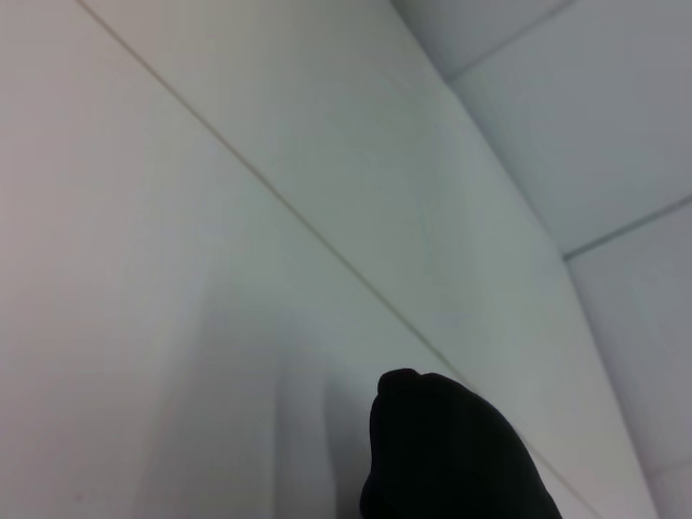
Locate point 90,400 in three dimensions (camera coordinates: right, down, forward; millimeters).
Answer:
(-64, 35, 171)

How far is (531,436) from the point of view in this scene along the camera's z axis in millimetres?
497

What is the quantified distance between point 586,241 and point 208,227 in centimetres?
90.8

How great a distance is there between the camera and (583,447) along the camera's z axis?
62.4 centimetres

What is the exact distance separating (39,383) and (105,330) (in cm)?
2.8

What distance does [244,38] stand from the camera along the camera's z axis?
36.8cm

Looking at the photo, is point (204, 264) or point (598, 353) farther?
point (598, 353)

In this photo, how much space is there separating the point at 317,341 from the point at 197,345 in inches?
3.09

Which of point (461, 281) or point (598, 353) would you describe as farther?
point (598, 353)

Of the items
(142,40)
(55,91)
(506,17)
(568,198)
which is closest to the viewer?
(55,91)

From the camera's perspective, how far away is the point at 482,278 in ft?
1.91

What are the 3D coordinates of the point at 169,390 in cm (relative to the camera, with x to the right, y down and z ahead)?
(-5.0, 3.8, 19.6)

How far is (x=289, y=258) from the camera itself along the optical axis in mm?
297

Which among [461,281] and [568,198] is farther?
[568,198]

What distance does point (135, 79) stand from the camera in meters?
0.26

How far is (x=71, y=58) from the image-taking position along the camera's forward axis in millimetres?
229

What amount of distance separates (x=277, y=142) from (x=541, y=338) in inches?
16.95

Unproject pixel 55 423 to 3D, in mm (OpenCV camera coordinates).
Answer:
(-68, 38, 159)

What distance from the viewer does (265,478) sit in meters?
0.21

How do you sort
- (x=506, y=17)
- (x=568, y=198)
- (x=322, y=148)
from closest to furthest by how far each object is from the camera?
(x=322, y=148) < (x=506, y=17) < (x=568, y=198)

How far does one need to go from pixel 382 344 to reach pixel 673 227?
0.80m

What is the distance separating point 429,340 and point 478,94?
59.7cm

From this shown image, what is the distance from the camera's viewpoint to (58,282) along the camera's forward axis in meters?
0.18
